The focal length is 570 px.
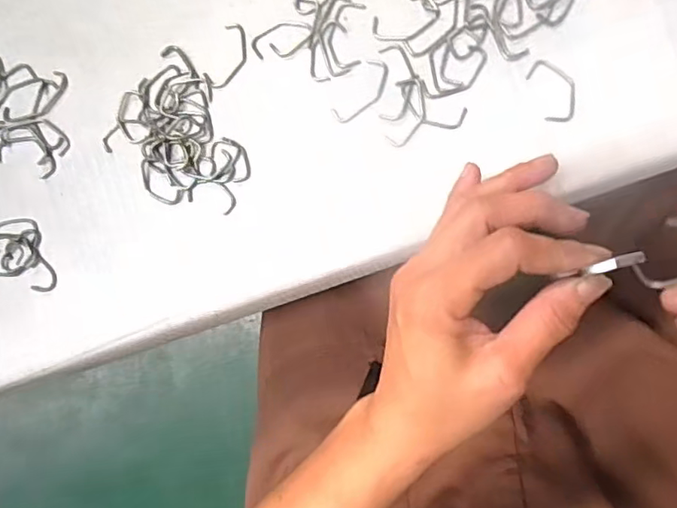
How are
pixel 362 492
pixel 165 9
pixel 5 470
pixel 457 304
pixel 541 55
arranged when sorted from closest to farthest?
pixel 457 304, pixel 362 492, pixel 541 55, pixel 165 9, pixel 5 470

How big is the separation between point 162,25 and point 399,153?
0.162 meters

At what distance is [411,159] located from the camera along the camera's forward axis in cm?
31.5

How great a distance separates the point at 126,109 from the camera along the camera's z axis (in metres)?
0.338

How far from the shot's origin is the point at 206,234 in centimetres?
33.0

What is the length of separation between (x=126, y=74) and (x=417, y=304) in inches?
9.04

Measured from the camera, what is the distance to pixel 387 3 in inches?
12.43

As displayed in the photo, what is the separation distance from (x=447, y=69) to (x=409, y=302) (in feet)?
0.477

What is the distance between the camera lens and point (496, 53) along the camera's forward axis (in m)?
0.308

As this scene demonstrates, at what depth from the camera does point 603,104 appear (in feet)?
0.983

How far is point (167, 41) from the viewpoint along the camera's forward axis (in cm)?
33.3

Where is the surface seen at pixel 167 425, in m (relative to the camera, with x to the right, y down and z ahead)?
(-0.363, 0.363, 1.208)

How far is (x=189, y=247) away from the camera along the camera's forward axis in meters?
0.330

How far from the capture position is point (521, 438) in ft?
1.234

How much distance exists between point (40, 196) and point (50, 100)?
2.30 inches

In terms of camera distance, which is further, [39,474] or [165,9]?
[39,474]

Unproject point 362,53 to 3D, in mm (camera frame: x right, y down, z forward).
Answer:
(14, -113, 318)

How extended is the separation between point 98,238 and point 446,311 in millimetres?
219

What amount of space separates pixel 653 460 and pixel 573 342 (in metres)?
0.086

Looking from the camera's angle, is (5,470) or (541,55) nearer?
(541,55)

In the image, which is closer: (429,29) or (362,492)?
(362,492)

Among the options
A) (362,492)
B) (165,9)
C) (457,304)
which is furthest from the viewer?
(165,9)

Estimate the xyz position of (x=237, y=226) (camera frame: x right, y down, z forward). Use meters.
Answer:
(-0.059, -0.016, 0.328)
